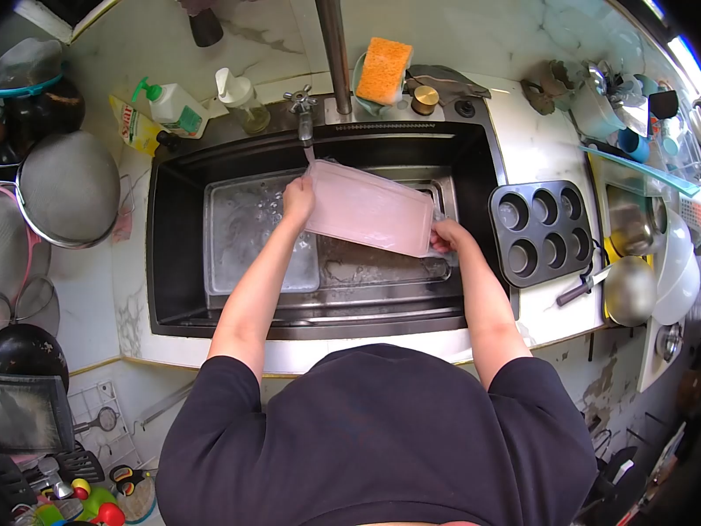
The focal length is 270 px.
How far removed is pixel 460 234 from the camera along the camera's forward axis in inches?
19.95

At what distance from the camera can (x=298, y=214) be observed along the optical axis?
445mm

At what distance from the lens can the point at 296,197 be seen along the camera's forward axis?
45.9 centimetres

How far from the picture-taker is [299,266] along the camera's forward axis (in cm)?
64.2

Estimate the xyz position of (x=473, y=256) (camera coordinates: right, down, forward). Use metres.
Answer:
(0.224, -0.012, 0.453)

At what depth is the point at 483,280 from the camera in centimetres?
40.9

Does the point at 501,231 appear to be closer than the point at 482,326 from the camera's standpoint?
No

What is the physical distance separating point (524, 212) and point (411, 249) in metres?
0.264

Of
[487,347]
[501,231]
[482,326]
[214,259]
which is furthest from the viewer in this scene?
[214,259]

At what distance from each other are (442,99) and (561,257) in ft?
1.307

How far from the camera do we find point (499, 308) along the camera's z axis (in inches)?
14.34

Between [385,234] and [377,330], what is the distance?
0.218m

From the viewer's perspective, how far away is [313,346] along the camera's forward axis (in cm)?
43.5

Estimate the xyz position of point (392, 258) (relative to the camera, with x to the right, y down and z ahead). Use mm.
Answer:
(103, -12, 657)

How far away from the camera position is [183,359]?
457 mm

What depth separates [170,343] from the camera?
45.9 centimetres

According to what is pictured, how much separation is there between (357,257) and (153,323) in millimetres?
513

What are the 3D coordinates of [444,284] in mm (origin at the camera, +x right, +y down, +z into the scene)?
(235, 53, 639)

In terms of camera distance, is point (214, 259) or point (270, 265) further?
point (214, 259)

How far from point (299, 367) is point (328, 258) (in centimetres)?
30.4

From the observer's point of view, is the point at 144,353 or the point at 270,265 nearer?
the point at 270,265

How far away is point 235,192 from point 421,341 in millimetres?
592

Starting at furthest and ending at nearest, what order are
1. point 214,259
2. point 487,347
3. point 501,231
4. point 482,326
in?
point 214,259
point 501,231
point 482,326
point 487,347
